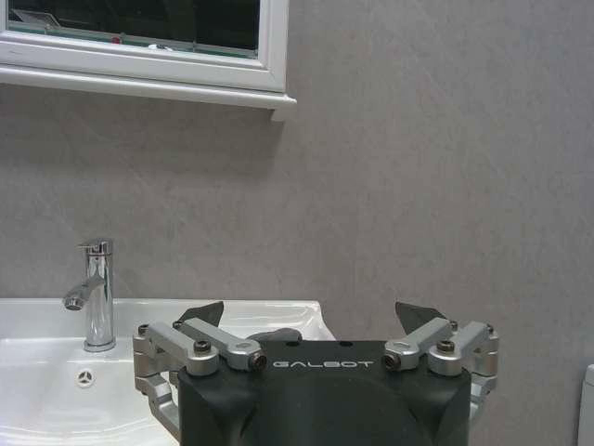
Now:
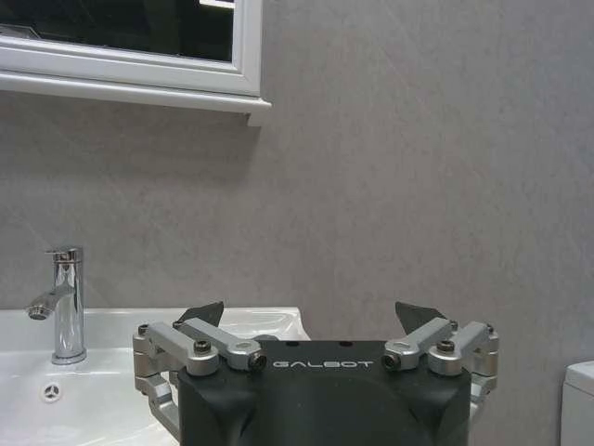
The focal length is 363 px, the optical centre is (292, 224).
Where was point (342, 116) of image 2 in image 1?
[365, 111]
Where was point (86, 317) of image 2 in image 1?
[116, 307]
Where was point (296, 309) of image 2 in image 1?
[316, 303]
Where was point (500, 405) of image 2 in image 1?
[518, 402]
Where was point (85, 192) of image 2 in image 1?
[113, 186]
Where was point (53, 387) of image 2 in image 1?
[86, 373]
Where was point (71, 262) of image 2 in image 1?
[102, 254]
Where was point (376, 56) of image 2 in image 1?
[401, 49]
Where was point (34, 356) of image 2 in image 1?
[67, 342]
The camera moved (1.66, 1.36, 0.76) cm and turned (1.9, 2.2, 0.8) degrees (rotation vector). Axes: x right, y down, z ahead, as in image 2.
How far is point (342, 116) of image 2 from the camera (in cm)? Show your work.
Match in image 1: (365, 111)
Lens distortion: small
Corrected for the turn = (365, 111) rotated by (-1.9, -2.2, -0.8) degrees = (348, 124)
Shift in y = 124 − 116 = 8 px, too small to triangulate
Depth ≈ 76.4 cm
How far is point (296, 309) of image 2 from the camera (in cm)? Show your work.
Match in image 1: (316, 303)
Lens distortion: small
Corrected for the turn = (316, 303) rotated by (-1.9, -2.2, -0.8) degrees = (303, 315)
Shift in x = 303 − 296 = 7 px, too small to triangulate
Depth ≈ 72.6 cm
